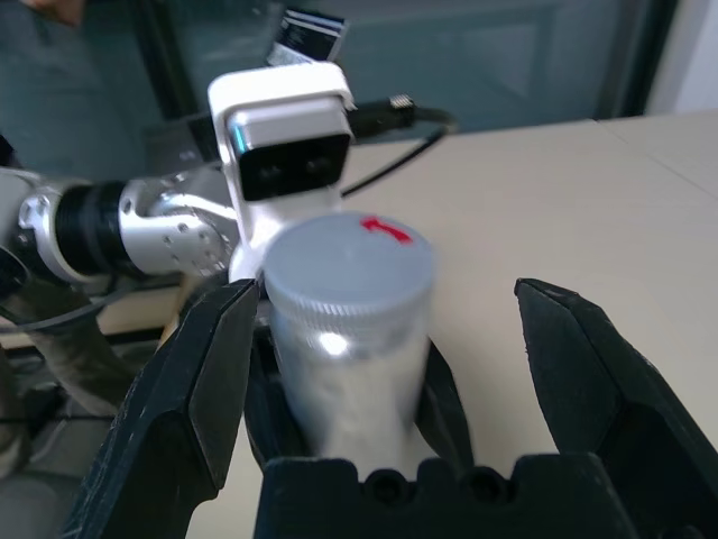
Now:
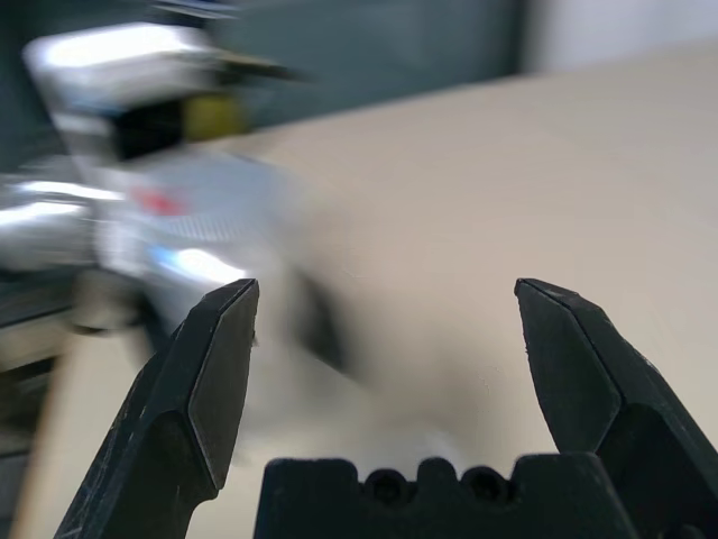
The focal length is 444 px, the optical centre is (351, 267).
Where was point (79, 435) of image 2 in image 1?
hidden
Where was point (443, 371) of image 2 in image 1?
[527, 428]
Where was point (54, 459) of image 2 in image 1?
hidden
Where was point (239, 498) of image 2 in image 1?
hidden
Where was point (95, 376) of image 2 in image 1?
hidden
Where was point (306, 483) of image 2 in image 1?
on the gripper
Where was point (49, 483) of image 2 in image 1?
hidden
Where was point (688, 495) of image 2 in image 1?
on the gripper
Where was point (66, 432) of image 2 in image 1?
hidden
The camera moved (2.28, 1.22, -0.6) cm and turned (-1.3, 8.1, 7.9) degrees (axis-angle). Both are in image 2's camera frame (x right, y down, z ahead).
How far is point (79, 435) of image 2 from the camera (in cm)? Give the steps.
In image 1: hidden, so can't triangulate
Depth by eye ~ 30.2 cm
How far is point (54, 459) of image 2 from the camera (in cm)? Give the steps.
In image 1: hidden, so can't triangulate
Depth by eye ~ 28.7 cm
